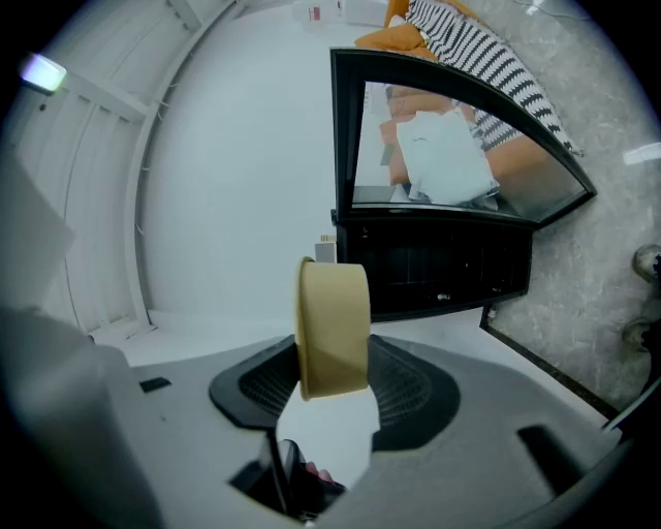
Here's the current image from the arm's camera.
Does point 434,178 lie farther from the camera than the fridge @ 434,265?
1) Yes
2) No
2
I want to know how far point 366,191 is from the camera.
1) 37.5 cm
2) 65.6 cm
1
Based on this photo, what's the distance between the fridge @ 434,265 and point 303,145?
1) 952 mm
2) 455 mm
1
